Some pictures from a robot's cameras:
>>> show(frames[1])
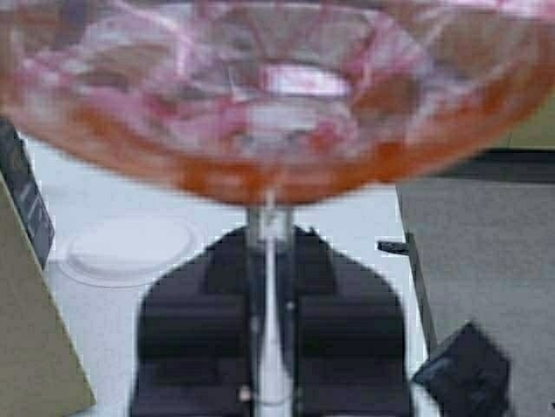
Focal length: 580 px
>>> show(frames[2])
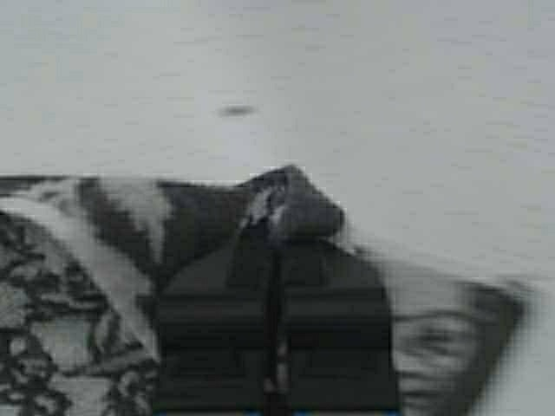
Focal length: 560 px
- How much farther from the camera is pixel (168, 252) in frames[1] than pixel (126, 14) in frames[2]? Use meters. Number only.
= 0.49
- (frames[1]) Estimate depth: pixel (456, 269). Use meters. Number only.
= 2.33
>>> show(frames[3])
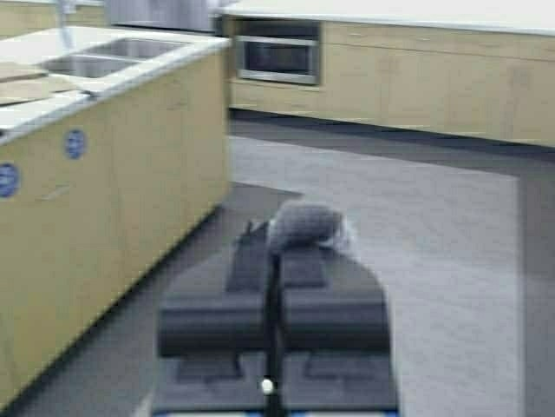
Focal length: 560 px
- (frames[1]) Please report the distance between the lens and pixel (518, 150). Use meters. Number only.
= 3.43
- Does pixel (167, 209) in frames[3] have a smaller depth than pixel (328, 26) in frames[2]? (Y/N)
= N.
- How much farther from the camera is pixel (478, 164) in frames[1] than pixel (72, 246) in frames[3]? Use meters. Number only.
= 1.53
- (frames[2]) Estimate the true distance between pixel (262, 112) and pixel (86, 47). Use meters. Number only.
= 0.13
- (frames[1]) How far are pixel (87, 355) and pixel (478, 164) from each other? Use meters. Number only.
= 2.98
